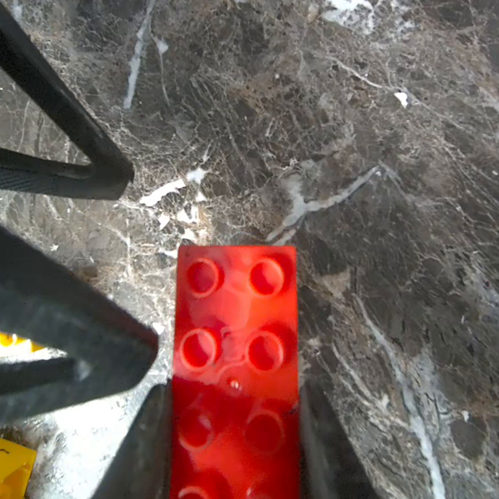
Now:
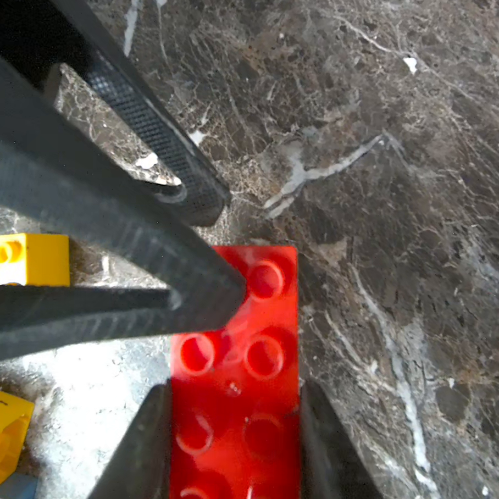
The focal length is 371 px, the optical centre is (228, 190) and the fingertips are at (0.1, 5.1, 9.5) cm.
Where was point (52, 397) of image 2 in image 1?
[55, 444]
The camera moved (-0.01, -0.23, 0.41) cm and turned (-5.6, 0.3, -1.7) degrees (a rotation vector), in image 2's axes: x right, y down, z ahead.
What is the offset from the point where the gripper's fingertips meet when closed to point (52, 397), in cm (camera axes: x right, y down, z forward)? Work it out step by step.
Match in image 1: (55, 444)
Lens distortion: small
Corrected for the turn = (55, 444) rotated by (5.6, -0.3, 1.7) degrees = (56, 390)
Shift in y = 390 − 397 = -7 px, too small to triangulate
Estimated depth ≈ 18.9 cm
Right of the camera ≈ -9.0 cm
Down from the camera ≈ 9.8 cm
From the fingertips = (right, down, depth) − fingertips = (-9.0, 9.8, 18.9) − (0.1, 5.1, 9.5) = (-9.1, 4.7, 9.4) cm
Is that point where the fingertips would close? no
